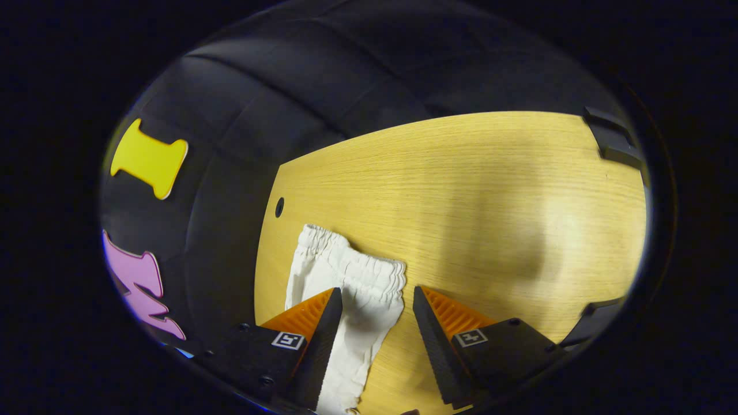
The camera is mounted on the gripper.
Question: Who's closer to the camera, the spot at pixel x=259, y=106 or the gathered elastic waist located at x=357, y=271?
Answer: gathered elastic waist located at x=357, y=271

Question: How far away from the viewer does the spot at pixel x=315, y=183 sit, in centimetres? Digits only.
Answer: 33.8

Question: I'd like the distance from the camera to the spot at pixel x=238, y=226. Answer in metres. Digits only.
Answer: 0.445

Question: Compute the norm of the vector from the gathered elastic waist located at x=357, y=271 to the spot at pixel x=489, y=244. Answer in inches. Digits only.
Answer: 4.6

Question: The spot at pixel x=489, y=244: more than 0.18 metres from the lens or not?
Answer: No

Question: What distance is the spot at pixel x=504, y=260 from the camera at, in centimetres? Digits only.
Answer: 10.5

